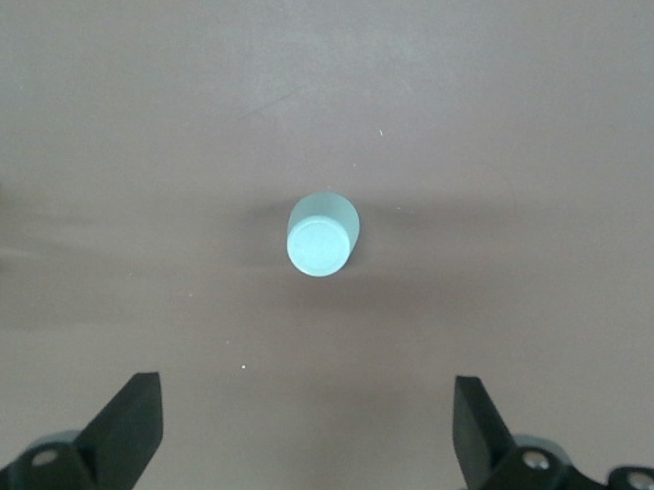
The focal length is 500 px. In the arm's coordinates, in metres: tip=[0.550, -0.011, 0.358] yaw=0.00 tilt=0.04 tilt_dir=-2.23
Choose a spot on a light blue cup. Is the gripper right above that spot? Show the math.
Light blue cup: pixel (323, 223)
Spot straight below the gripper: (337, 229)
Error right in the image ≈ -0.012 m
Error up in the image ≈ 0.005 m
Image right, in the arm's axes = (cos(yaw), sin(yaw)) = (cos(0.00), sin(0.00)) = (1.000, 0.000)
Image up, in the arm's axes = (-sin(yaw), cos(yaw)) = (0.000, 1.000)
Move = error right × image right + error up × image up = -0.012 × (1.000, 0.000) + 0.005 × (0.000, 1.000) = (-0.012, 0.005) m
Goal = tip + move = (0.550, -0.011) + (-0.012, 0.005) = (0.538, -0.006) m
Length of the move = √((-0.012)² + 0.005²) = 0.013 m
Lined up (within 0.02 m)? 0.013 < 0.02, so yes
